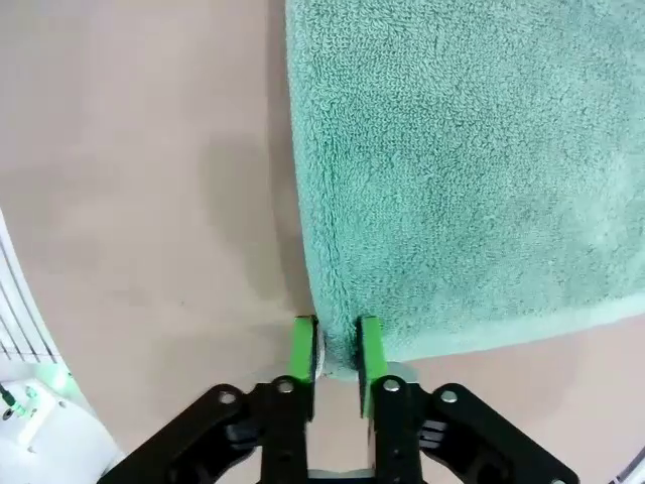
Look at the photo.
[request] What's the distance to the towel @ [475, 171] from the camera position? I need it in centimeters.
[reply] 12.4 centimeters
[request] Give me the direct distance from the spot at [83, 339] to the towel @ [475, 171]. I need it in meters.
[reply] 0.189 meters
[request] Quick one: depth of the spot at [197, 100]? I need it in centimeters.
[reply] 11.0 centimeters
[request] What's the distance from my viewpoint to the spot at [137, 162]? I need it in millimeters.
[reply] 117 millimeters
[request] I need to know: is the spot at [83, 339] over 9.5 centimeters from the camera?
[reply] yes
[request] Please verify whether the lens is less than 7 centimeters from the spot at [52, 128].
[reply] no
